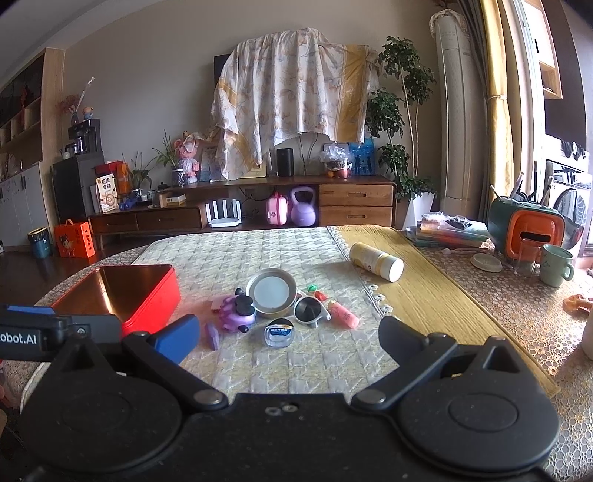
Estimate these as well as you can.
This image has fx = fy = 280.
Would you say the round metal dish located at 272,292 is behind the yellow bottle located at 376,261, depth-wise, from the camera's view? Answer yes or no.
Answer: no
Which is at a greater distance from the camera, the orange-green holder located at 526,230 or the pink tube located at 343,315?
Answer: Looks like the orange-green holder.
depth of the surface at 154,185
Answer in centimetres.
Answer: Approximately 216.2 cm.
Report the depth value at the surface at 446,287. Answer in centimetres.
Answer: 45.0 cm, roughly.
